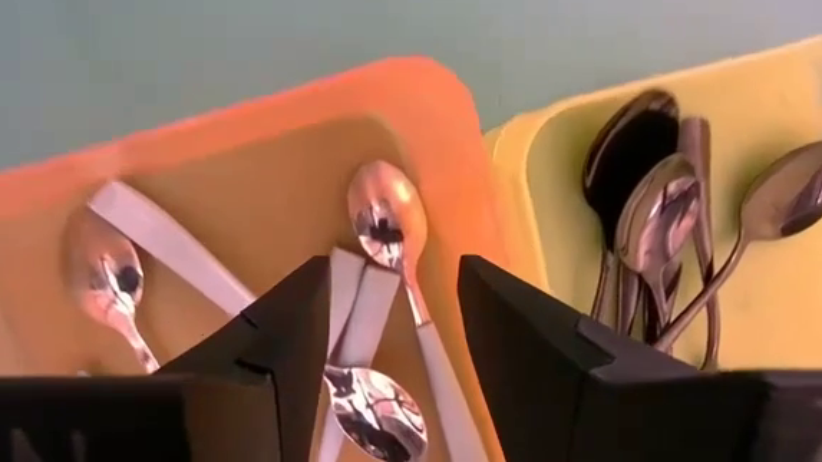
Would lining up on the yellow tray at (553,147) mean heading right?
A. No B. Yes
B. Yes
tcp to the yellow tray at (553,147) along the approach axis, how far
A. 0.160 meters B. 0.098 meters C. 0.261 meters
B. 0.098 meters
